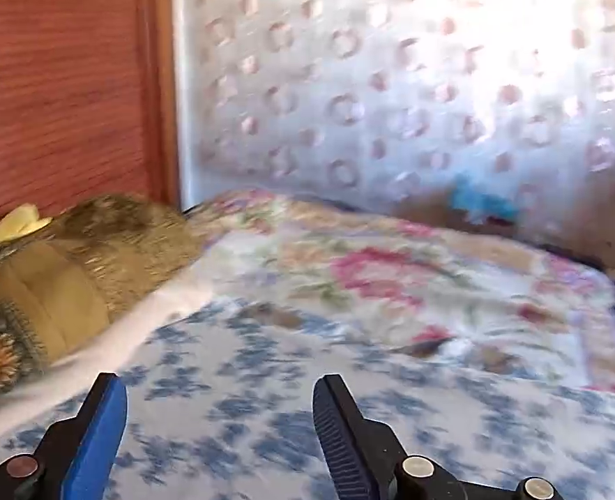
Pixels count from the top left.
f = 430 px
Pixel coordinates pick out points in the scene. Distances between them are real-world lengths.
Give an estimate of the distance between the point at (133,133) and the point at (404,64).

Approximately 1.27 metres.

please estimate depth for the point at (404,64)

Around 1.80 metres.

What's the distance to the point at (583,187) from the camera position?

The depth is 1.73 metres.

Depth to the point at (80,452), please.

I'd estimate 0.07 metres.

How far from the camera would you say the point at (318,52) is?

It's roughly 1.88 metres from the lens.

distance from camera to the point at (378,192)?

2.05 metres.

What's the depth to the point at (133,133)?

Close to 1.09 metres.

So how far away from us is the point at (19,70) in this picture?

About 0.68 metres.

